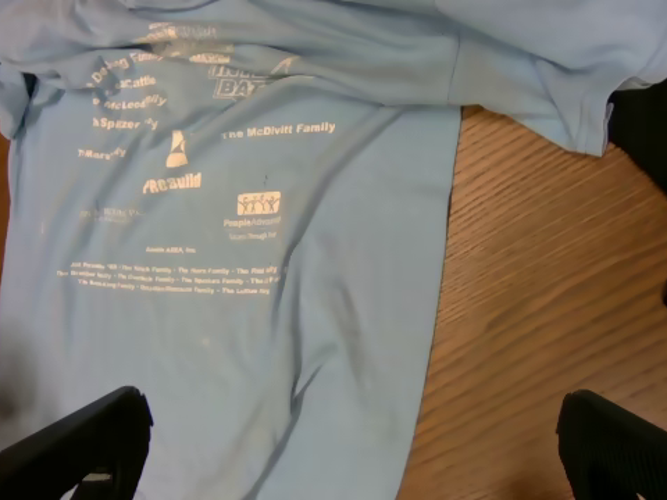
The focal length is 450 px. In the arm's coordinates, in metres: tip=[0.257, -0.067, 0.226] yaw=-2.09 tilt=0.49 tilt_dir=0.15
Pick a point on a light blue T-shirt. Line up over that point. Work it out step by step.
Light blue T-shirt: at (228, 127)
Where the gripper would land: (461, 282)
Gap right in the image ~ -0.197 m
Gap up in the image ~ 0.123 m
Image right, in the arm's axes = (cos(yaw), sin(yaw)) = (cos(-2.09), sin(-2.09)) = (-0.496, -0.868)
Image up, in the arm's axes = (-sin(yaw), cos(yaw)) = (0.868, -0.496)
Move = gap right * image right + gap up * image up = -0.197 * (-0.496, -0.868) + 0.123 * (0.868, -0.496) = (0.204, 0.110) m
New position = tip + move = (0.257, -0.067) + (0.204, 0.110) = (0.461, 0.043) m
Length of the move = sqrt(0.204**2 + 0.110**2) = 0.232 m
Lined up before moving (within 0.02 m)? 0.232 >= 0.02, so no
